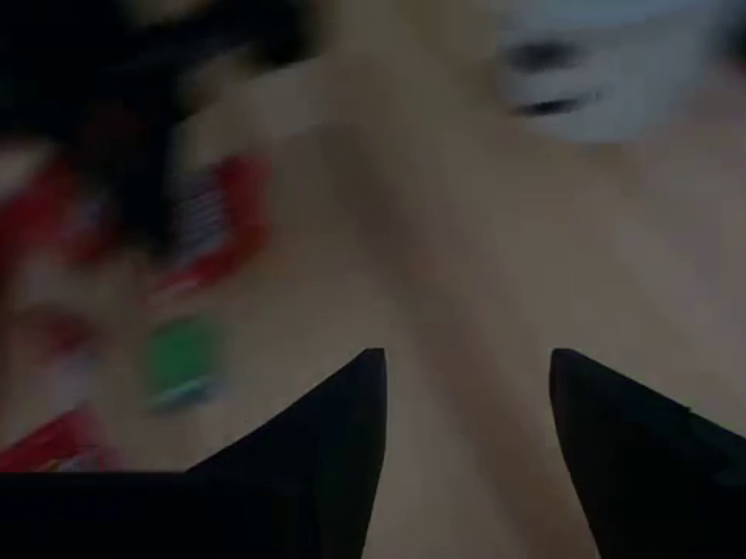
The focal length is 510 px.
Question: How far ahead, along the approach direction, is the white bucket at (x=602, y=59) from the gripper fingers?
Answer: 15.9 cm

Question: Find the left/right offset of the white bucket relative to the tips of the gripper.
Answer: 7.1 cm to the right

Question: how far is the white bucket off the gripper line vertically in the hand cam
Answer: 7.1 cm up

